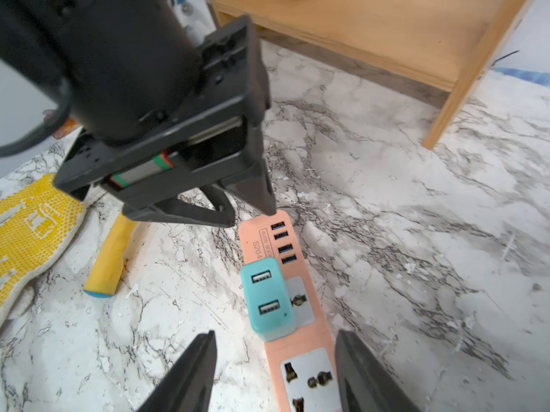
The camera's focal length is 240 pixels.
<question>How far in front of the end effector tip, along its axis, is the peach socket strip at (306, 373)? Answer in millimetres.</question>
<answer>38 millimeters</answer>
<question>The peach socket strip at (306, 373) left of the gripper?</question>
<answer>no</answer>
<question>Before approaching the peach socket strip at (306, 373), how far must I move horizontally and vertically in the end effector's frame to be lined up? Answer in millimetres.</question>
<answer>25 millimeters right, then 77 millimeters down</answer>
